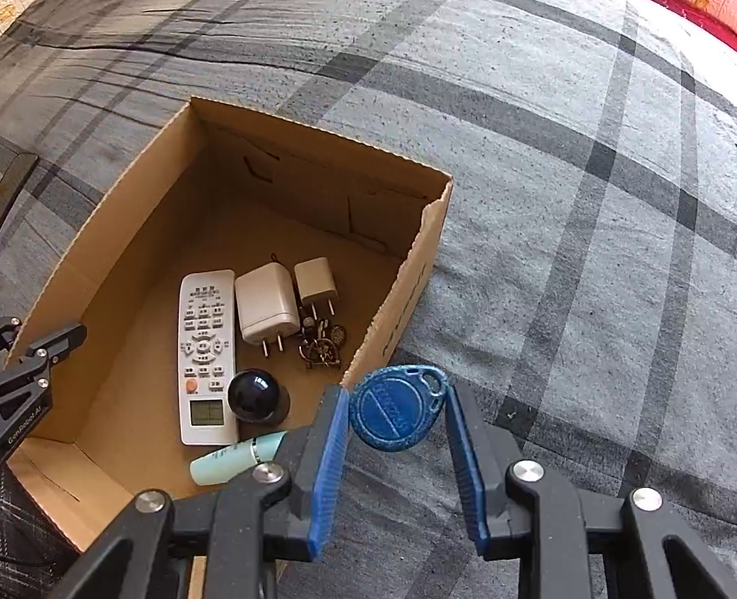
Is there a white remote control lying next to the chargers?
Yes, a white remote control is lying next to the chargers.

How far is the spot at (488, 242) from me, looking through this camera? Use cm.
32.3

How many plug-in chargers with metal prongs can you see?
Two chargers

distance the bedspread at (602, 179) and the blue key fob at (396, 418)
Use cm.
35.8

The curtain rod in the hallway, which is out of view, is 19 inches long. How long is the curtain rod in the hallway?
The curtain rod in the hallway is 19 inches long.

As seen in the photo, which lies farther from the camera: the blue key fob at (396, 418) or the bedspread at (602, 179)?
bedspread

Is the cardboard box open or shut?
Open at the top

dist the spot at (488, 242) to the spot at (482, 260)? Use cm.
1.9

